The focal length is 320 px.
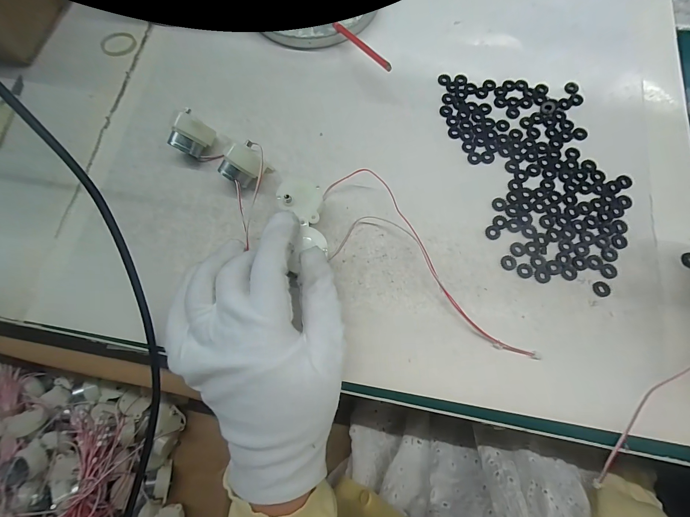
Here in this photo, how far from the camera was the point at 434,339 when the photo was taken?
214 millimetres

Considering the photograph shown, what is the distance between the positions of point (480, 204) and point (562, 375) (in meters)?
0.127

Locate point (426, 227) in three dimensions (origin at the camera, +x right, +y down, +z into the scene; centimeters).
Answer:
(6.1, -2.3, 23.6)

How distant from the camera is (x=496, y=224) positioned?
0.234 m

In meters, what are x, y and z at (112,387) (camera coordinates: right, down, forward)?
(-0.288, 0.160, 0.390)

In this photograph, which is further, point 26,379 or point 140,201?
point 26,379

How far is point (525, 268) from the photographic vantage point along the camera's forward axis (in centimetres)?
22.4

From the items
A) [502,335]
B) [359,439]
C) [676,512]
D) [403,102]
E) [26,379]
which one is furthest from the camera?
[676,512]

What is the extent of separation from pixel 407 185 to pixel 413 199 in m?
0.013

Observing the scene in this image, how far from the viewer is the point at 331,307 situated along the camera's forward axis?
18.7 cm

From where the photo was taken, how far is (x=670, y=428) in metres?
0.193

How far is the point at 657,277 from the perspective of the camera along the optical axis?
22.0cm

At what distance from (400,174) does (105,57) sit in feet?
0.960

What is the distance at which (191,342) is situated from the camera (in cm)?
18.8

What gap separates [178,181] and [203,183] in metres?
0.020

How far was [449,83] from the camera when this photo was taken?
0.271 metres

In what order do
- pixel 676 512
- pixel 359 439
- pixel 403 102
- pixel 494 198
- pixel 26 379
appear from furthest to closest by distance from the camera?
pixel 676 512 → pixel 26 379 → pixel 359 439 → pixel 403 102 → pixel 494 198

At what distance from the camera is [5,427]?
0.359 metres

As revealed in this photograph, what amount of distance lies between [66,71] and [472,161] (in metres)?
0.370

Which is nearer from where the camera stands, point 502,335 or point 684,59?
point 502,335

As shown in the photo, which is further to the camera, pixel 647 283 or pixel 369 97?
pixel 369 97

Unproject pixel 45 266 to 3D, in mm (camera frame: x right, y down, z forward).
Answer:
(-230, 6, 243)

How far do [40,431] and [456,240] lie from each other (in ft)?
1.612
